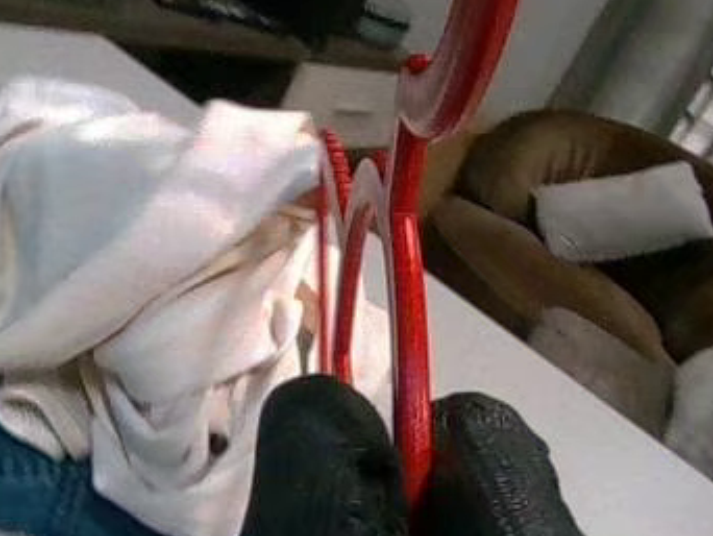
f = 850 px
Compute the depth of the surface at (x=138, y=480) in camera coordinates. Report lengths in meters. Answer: 0.302 m
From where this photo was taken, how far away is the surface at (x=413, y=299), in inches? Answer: 3.6 in
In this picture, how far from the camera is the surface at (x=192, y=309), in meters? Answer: 0.290 m
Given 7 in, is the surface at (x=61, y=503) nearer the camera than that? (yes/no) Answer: no
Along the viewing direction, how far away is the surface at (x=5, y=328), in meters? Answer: 0.286 m
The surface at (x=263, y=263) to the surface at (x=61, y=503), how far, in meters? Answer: 0.119 m
